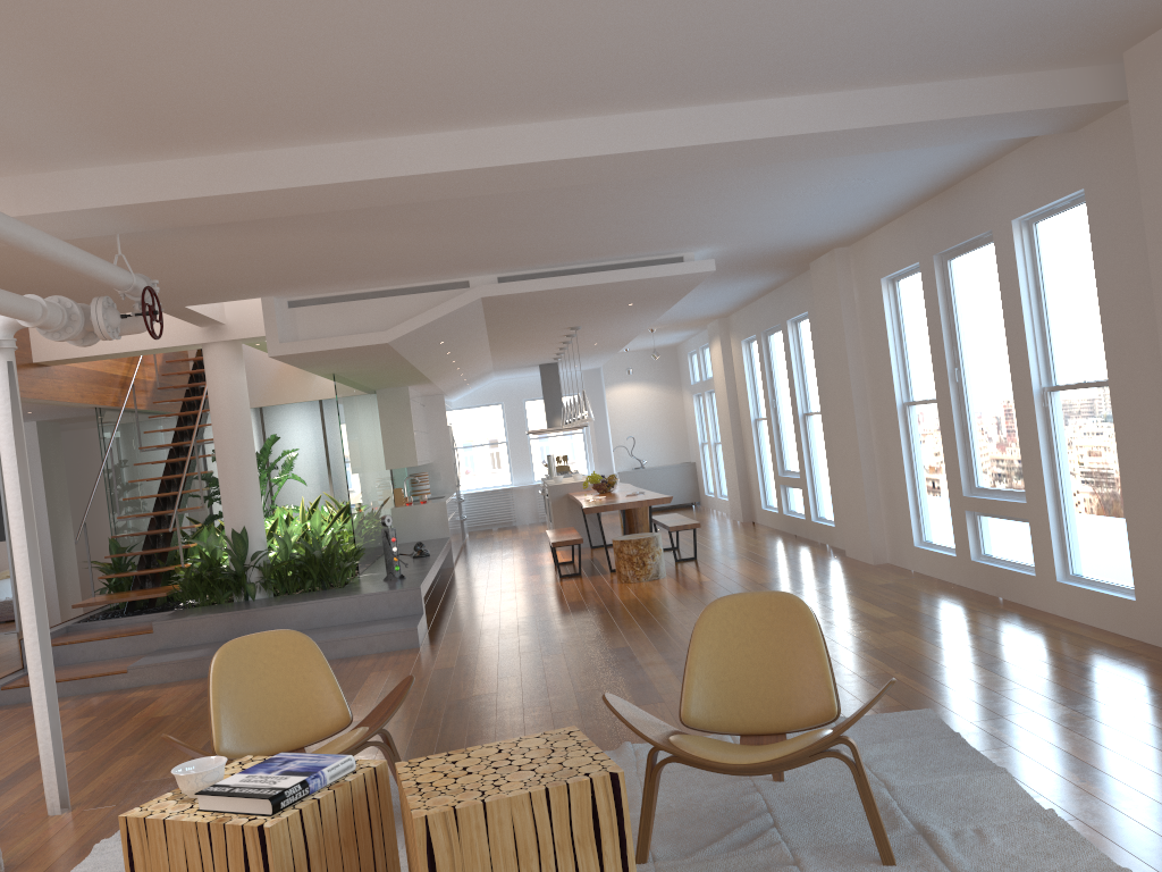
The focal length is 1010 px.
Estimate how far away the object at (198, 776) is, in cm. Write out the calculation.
Opposite edges: (177, 784), (227, 760)
Physical span ≈ 15.8 cm
Apparent span = √((227 - 177)² + (784 - 760)²) = 55 px
Depth = focal length × physical span / apparent span = 1010 × 15.8 / 55 = 290.1 cm
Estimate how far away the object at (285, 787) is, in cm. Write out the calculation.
Opposite edges: (196, 798), (355, 761)
Physical span ≈ 45.7 cm
Apparent span = √((355 - 196)² + (798 - 761)²) = 163 px
Depth = focal length × physical span / apparent span = 1010 × 45.7 / 163 = 283.2 cm
